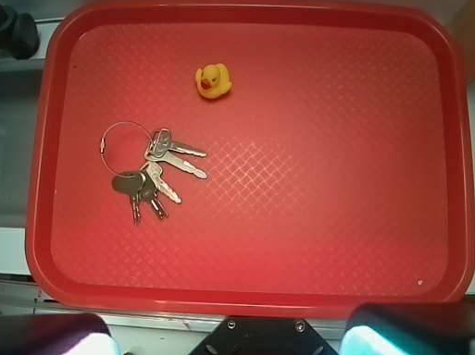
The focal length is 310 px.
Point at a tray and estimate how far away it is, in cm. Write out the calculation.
Pixel: (328, 182)
Edges: (35, 147), (470, 164)
Size in pixels = √((470 - 35)² + (164 - 147)²) = 435 px
True size ≈ 41.4 cm
Distance = focal length × true size / size in pixels = 310 × 41.4 / 435 = 29.5 cm
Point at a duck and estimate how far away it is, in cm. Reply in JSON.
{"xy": [212, 79], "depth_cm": 27.4}
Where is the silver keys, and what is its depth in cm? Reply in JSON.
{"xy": [146, 172], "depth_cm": 29.0}
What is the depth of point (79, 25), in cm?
30.2
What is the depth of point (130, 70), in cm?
30.3
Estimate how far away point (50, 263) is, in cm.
28.6
